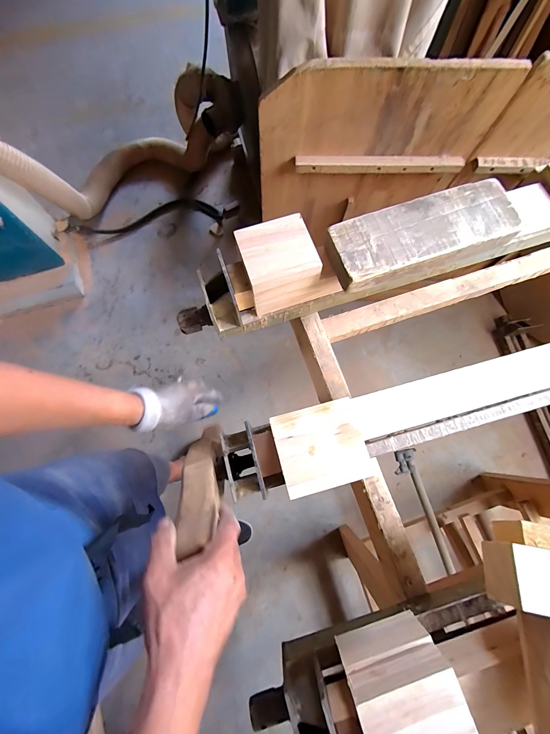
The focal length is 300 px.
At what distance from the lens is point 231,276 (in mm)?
506

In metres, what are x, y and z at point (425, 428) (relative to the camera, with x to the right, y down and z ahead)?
(0.257, 0.105, 0.511)

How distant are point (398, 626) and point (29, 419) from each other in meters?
0.555

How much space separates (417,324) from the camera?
1.372 m

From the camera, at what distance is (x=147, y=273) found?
1477 mm

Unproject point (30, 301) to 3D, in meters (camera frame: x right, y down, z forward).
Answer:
(-1.220, -0.327, 1.489)

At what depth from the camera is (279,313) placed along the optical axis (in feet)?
1.879

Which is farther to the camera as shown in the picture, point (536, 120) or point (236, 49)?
point (236, 49)

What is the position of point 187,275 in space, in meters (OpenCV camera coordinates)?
(-0.439, -0.461, 1.505)

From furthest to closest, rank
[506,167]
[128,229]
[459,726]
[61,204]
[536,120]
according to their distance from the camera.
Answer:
[128,229] → [61,204] → [506,167] → [536,120] → [459,726]

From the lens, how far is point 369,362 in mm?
1367

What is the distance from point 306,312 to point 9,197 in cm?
136.9

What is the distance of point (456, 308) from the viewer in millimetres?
1350

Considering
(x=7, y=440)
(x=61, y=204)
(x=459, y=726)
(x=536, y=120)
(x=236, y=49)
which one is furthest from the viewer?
(x=61, y=204)

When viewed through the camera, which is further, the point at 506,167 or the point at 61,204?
the point at 61,204

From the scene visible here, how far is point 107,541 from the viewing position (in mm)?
367

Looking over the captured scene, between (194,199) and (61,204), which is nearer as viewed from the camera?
(61,204)

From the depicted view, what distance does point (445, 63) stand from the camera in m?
0.515

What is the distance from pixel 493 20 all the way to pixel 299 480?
1.644 m

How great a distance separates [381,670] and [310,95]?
35.45 inches

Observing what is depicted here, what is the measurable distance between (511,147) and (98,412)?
0.974m

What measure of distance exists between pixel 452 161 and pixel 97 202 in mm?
1555

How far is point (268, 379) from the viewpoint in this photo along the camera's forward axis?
1372 millimetres
